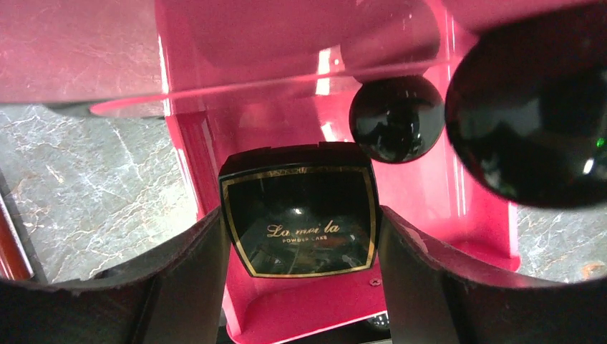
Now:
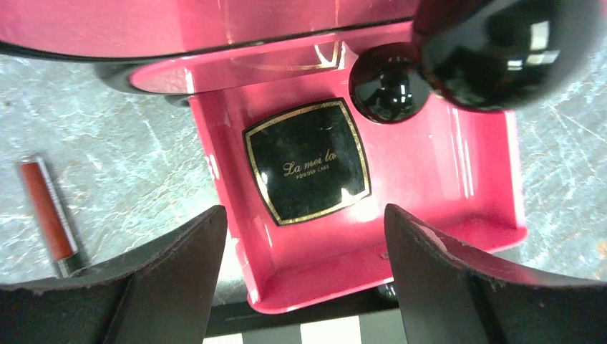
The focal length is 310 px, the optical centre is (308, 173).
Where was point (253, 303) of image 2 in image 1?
[233, 335]
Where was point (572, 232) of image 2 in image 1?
[558, 255]
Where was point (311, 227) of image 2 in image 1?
hidden
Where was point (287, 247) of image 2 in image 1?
hidden
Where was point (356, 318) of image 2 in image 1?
out of view
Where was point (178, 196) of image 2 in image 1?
[152, 213]
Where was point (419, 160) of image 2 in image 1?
[413, 182]
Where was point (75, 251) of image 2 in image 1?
[32, 273]
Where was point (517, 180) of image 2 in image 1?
[513, 208]
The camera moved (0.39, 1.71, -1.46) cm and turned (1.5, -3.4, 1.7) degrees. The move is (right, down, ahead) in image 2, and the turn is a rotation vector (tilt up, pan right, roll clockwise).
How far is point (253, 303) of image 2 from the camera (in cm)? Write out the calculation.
Same point in image 1: (233, 335)
Lens distortion: small
With the camera's turn undone = (233, 335) rotated by (-1.5, 3.4, -1.7) degrees = (256, 345)
Disparity in y = 345 − 303 = 42 px
Pixels from centre = 345 − 173 = 172 px
Depth = (focal length × move down − pixels from centre × move ahead) / disparity = (310 × 1.71 − 172 × (-1.46)) / 42 = (530.1 − (-251.12)) / 42 = 781.22 / 42 = 18.6 cm
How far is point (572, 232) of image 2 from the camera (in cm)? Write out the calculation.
Same point in image 1: (558, 255)
Lens distortion: small
With the camera's turn undone = (558, 255) rotated by (-1.5, 3.4, -1.7) degrees = (595, 260)
Disparity in y = 260 − 232 = 28 px
Pixels from centre = 260 − 173 = 87 px
Depth = (focal length × move down − pixels from centre × move ahead) / disparity = (310 × 1.71 − 87 × (-1.46)) / 28 = (530.1 − (-127.02)) / 28 = 657.12 / 28 = 23.5 cm
